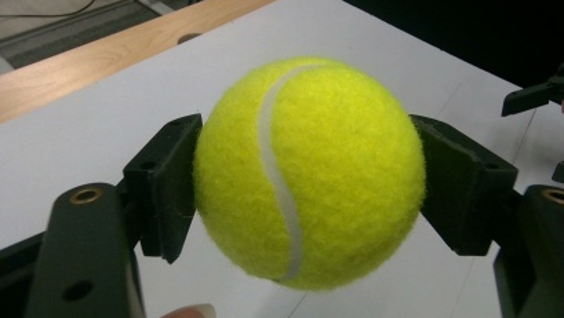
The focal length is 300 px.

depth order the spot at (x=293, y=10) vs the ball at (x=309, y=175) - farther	spot at (x=293, y=10)
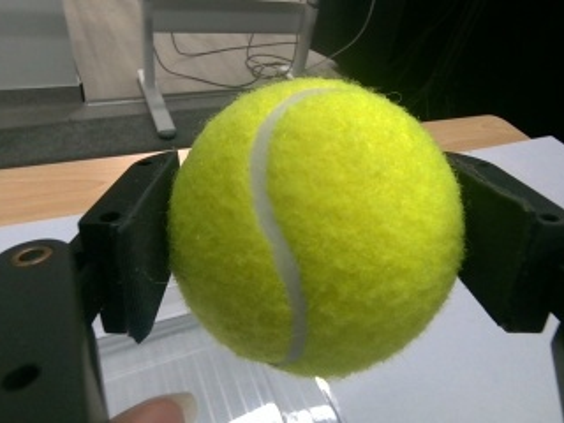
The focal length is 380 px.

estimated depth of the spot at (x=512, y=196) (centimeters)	8.2
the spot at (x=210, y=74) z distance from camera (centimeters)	209.5
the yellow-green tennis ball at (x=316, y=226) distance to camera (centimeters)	7.1
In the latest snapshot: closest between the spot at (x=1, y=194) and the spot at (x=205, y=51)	spot at (x=1, y=194)
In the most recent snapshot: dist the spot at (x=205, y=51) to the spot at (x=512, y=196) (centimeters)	245.6
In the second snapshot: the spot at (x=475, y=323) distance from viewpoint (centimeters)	31.3
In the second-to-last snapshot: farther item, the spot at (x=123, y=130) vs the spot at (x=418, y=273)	spot at (x=123, y=130)
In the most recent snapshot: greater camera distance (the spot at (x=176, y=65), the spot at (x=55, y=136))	spot at (x=176, y=65)
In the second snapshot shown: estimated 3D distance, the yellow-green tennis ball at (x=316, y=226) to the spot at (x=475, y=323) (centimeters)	29.9
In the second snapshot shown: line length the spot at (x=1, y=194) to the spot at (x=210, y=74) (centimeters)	189.8
